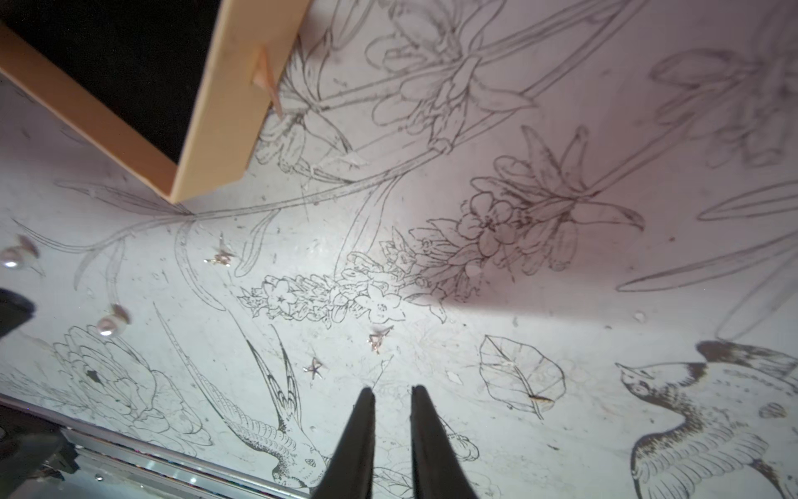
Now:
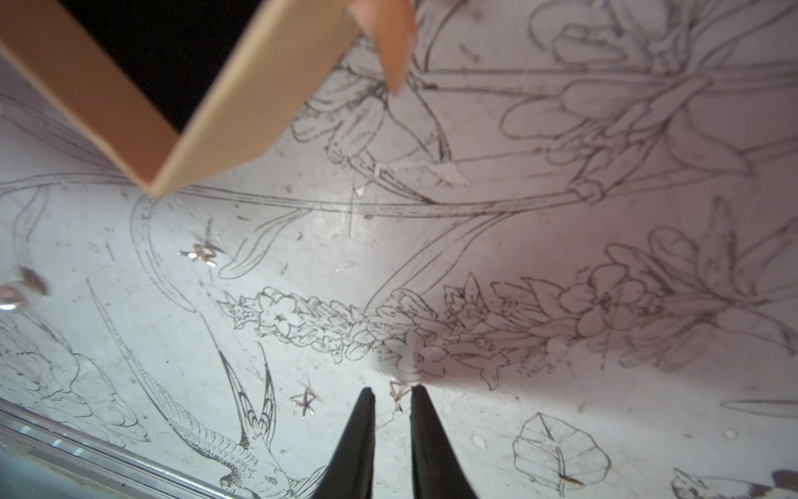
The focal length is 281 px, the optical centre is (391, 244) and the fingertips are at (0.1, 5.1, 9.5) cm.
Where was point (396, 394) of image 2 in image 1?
[377, 345]
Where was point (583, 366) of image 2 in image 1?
[499, 282]
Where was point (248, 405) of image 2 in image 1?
[277, 387]
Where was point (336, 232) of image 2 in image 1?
[300, 220]
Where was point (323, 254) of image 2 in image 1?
[296, 239]
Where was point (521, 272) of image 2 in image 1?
[424, 216]
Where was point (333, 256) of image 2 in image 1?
[303, 239]
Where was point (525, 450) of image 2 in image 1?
[491, 376]
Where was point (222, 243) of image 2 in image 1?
[232, 249]
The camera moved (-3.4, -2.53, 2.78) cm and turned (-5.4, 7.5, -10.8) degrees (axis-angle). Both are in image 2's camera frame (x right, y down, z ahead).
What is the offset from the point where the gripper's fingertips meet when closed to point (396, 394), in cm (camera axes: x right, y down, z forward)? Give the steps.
Match in image 1: (377, 345)
Lens distortion: small
With the camera's turn undone = (377, 345) rotated by (5.4, -7.5, 10.8) degrees = (325, 310)
Disparity in y = 310 - 394 = -84 px
Pixels from centre = 310 - 244 = 66 px
Depth = (focal length * move down - pixels from centre * move ahead) / disparity = (281 * (-2.53) - 66 * 2.78) / (-84) = (-710.93 - 183.48) / (-84) = -894.41 / (-84) = 10.6 cm
Right of the camera ~ 0.2 cm
Down from the camera ~ 5.3 cm
Offset = (right, down, depth) - fingertips = (0.2, 5.3, 10.6) - (0.1, 5.1, 9.5) = (0.1, 0.2, 1.1) cm
Would the fingertips close on that exact spot? maybe
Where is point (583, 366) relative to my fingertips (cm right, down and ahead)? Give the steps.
Match in image 1: (499, 282)
Lens distortion: small
With the camera's turn undone = (499, 282) rotated by (5.4, -7.5, 10.8) degrees = (452, 270)
Disparity in x = 452 - 583 = -131 px
Pixels from centre = 452 - 391 = 61 px
Depth = (focal length * move right - pixels from centre * move ahead) / disparity = (281 * (-3.4) - 61 * 2.78) / (-131) = (-955.4 - 169.58) / (-131) = -1124.98 / (-131) = 8.6 cm
Right of the camera ~ 5.9 cm
Down from the camera ~ 3.5 cm
Offset = (right, down, depth) - fingertips = (5.9, 3.5, 8.6) - (0.1, 5.1, 9.5) = (5.8, -1.6, -0.9) cm
Would the fingertips close on that exact spot? no
